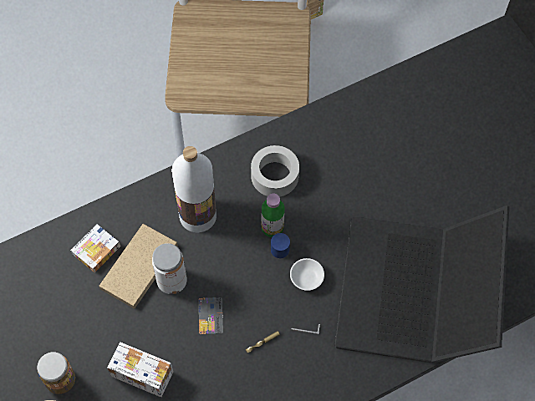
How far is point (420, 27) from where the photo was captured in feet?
12.30

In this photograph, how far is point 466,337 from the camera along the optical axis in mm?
2155

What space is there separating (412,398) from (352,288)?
967 mm

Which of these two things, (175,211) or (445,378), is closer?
(175,211)

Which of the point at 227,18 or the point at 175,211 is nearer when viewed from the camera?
the point at 175,211

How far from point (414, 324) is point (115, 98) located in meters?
1.73

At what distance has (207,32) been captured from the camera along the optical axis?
124.88 inches

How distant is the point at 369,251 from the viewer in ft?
7.65

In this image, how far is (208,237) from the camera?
235.9 centimetres

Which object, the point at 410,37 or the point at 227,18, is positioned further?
the point at 410,37

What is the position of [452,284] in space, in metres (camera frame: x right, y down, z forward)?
(0.416, 0.189, 2.257)

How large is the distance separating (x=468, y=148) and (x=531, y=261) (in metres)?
0.32

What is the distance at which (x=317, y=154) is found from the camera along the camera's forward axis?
8.067ft

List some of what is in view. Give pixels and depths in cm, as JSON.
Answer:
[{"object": "card", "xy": [211, 316], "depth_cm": 227.2}, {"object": "bowl", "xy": [307, 274], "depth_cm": 231.6}]

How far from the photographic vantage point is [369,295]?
2286mm

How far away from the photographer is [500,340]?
2.07m

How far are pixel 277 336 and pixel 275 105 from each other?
39.46 inches

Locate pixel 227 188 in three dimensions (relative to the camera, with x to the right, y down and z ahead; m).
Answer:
(-0.095, -0.029, 2.416)
